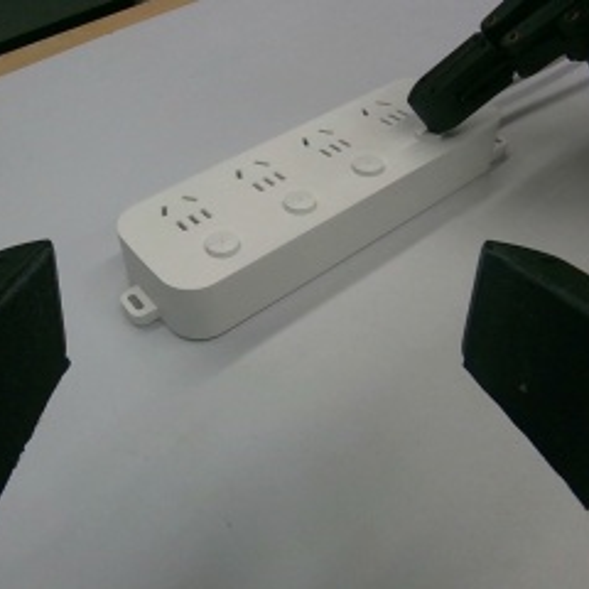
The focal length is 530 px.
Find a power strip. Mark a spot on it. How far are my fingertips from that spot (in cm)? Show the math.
Where the fingertips would meet: pixel (252, 271), depth ≈ 10.8 cm
Power strip: pixel (229, 239), depth ≈ 22.7 cm
Ahead = object depth − fingertip depth = 22.7 − 10.8 = 11.9 cm
Right of the fingertips ≈ -0.4 cm
Down from the fingertips ≈ -1.9 cm
Total distance = √(ahead² + right² + down²) = √(11.9² + (-0.4)² + (-1.9)²) = 12.1 cm
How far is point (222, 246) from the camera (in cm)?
22.4
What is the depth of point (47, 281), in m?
0.096
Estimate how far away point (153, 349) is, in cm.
23.3
